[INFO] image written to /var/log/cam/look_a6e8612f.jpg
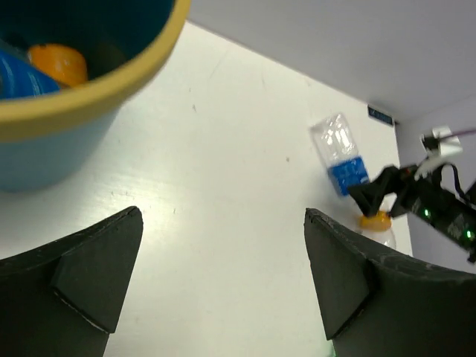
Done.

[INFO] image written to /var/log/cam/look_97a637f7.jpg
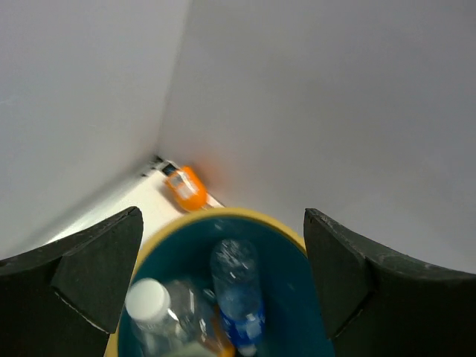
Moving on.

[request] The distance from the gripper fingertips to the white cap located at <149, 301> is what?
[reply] 0.173 metres
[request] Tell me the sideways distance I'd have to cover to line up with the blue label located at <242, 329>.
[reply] 0.019 metres right
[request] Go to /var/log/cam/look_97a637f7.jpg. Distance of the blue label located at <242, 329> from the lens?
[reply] 0.384 metres
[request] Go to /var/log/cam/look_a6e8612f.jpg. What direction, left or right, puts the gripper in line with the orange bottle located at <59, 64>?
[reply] left
